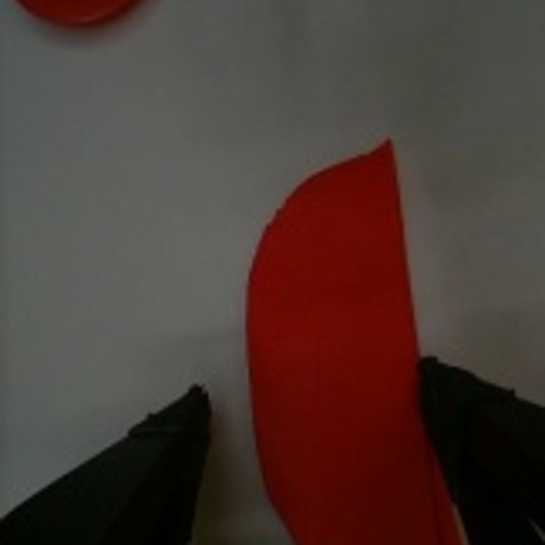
Query: What's the distance to the white mat at pixel 142,220 from the camera position? Use centimetres. Roughly is fine. Just the number.
Result: 18
Query: please estimate depth for the spot at pixel 388,243
Use centimetres. Roughly is fine. Just the number.
Result: 16
Query: What depth does the camera see the spot at pixel 216,529 at? Use centimetres. Roughly is fine. Just the number.
Result: 16
